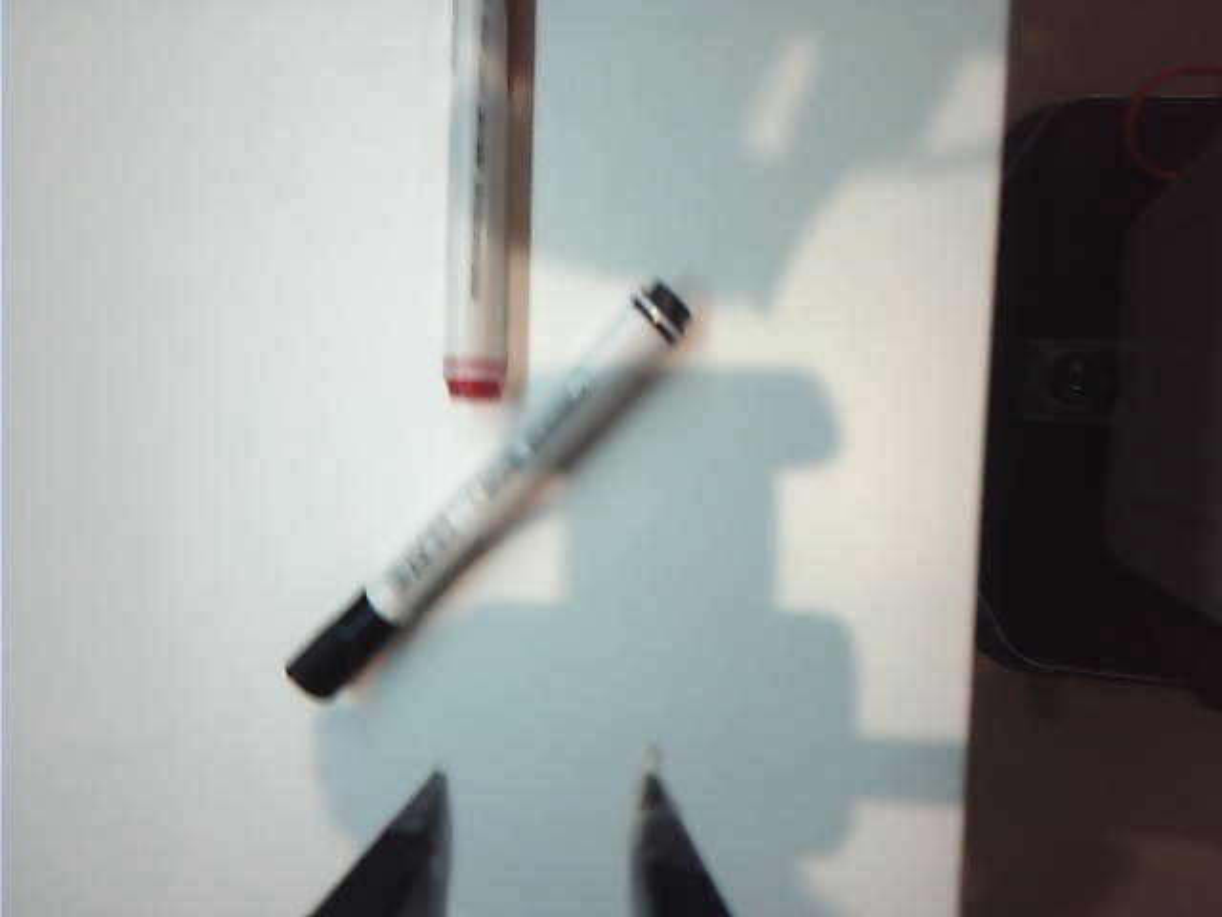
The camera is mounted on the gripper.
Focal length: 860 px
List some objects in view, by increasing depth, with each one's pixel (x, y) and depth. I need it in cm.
black marker: [653, 318], 21.6 cm
red marker: [476, 352], 22.5 cm

